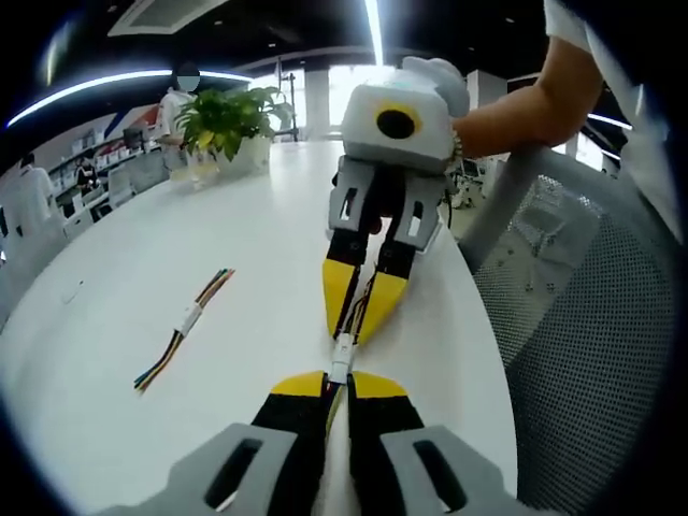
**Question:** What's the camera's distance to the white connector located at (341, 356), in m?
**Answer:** approximately 0.132 metres

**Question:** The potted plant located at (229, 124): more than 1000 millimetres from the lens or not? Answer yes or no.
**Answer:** no

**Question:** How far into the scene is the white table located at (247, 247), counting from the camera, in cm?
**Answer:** approximately 26.7 centimetres

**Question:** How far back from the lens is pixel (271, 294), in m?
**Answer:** approximately 0.200 metres

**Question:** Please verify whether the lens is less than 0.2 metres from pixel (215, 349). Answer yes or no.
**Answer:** yes

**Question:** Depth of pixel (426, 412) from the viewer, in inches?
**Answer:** approximately 4.4 inches

